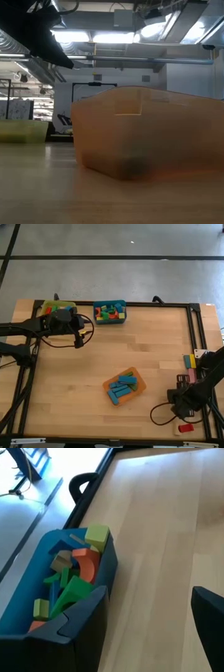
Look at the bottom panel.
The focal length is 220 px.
**Question:** Depth estimate for the teal bin located at column 58, row 582, please. A rough figure will do. Answer in a sentence.
**Answer:** The depth of the teal bin located at column 58, row 582 is 0.4 m.

**Question:** Give me the range from the camera to the point at column 2, row 496. A rough figure will do. Answer in a sentence.
**Answer:** The range from the camera to the point at column 2, row 496 is 2.8 m.

**Question:** What is the distance between the camera and the point at column 14, row 487? A rough figure will do. Answer in a sentence.
**Answer:** The estimated depth of the point at column 14, row 487 from the camera is 2.8 m.

**Question:** If I'm looking through this camera, how far away is the point at column 2, row 457? A rough figure will do. Answer in a sentence.
**Answer:** In camera coordinates, the point at column 2, row 457 has a depth of 3.6 m.

**Question:** Of the point at column 218, row 664 and the point at column 0, row 513, which one is farther from the camera? Answer in a sentence.
**Answer:** Of the point at column 0, row 513 and the point at column 218, row 664, the one farther from the camera is the point at column 0, row 513.

